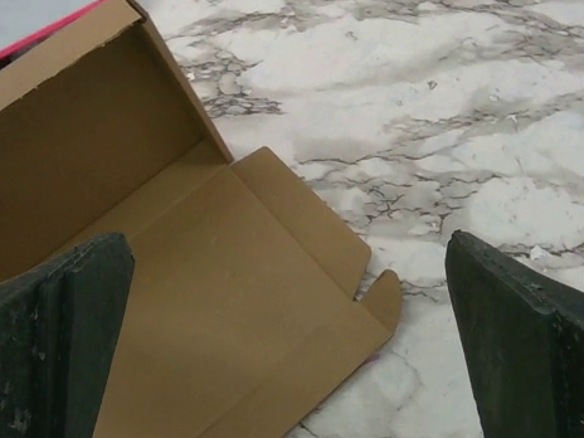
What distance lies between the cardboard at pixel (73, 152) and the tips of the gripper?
Approximately 21.3 cm.
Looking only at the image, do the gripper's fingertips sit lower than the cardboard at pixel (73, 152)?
Yes.
